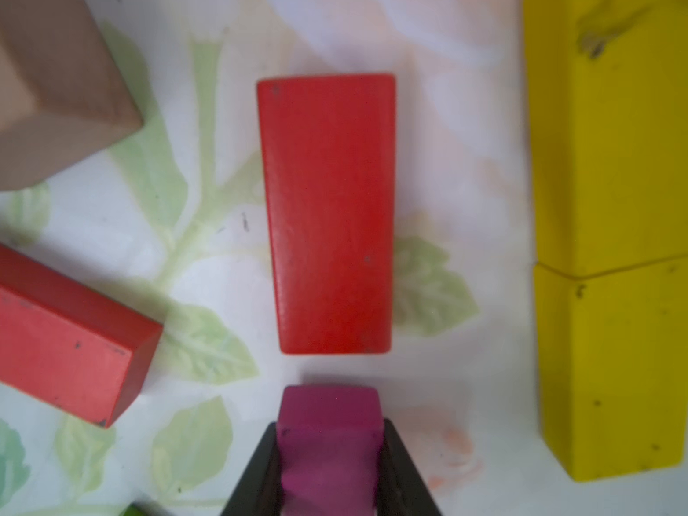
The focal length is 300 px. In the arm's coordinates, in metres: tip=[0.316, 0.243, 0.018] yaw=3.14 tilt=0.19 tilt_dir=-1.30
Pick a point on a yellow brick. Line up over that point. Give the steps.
Yellow brick: pixel (619, 320)
Going straight down, the gripper lands at: (330, 432)
Gap right in the picture ≈ 0.071 m
Gap up in the picture ≈ 0.042 m
Picture right, in the arm's axes = (cos(yaw), sin(yaw)) = (cos(3.14), sin(3.14)) = (-1.000, 0.002)
Picture up, in the arm's axes = (-sin(yaw), cos(yaw)) = (-0.002, -1.000)
Move = gap right * picture right + gap up * picture up = 0.071 * (-1.000, 0.002) + 0.042 * (-0.002, -1.000) = (-0.071, -0.042) m
Target = tip + move = (0.316, 0.243) + (-0.071, -0.042) = (0.245, 0.201) m
Distance to move = sqrt((-0.071)^2 + (-0.042)^2) = 0.082 m
Lined up already (within 0.02 m)? 0.082 >= 0.02, so no
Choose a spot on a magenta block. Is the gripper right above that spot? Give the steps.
Magenta block: pixel (331, 418)
Going straight down, the gripper lands at: (330, 432)
Gap right in the picture ≈ 0.001 m
Gap up in the picture ≈ 0.014 m
Picture right, in the arm's axes = (cos(yaw), sin(yaw)) = (cos(3.14), sin(3.14)) = (-1.000, 0.002)
Picture up, in the arm's axes = (-sin(yaw), cos(yaw)) = (-0.002, -1.000)
Move = gap right * picture right + gap up * picture up = 0.001 * (-1.000, 0.002) + 0.014 * (-0.002, -1.000) = (-0.001, -0.014) m
Target = tip + move = (0.316, 0.243) + (-0.001, -0.014) = (0.315, 0.229) m
Distance to move = sqrt((-0.001)^2 + (-0.014)^2) = 0.014 m
Lined up (within 0.02 m)? 0.014 < 0.02, so yes
